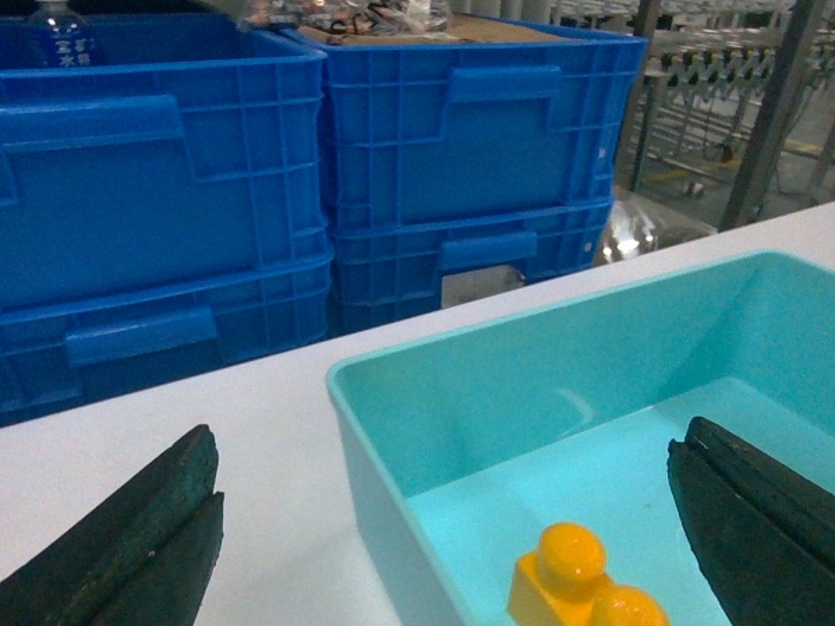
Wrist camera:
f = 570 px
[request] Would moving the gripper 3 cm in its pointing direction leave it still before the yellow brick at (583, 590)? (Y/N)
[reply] Y
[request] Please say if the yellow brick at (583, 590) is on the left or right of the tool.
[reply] right
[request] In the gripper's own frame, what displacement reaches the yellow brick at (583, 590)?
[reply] 5.7 cm right, then 12.4 cm down, then 5.0 cm forward
